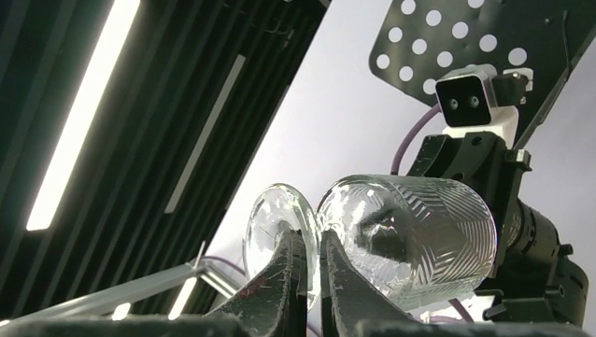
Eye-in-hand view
From the camera, how far is point 484,156?
=> 26.0 centimetres
Is point 260,9 or is point 392,5 the farther one from the camera?
=> Point 260,9
Estimate depth: point 268,117.
=> 309.0 centimetres
how far between point 260,9 and point 570,287
=> 240.8 centimetres
Quick one: depth of point 387,170?
=> 84.3 centimetres
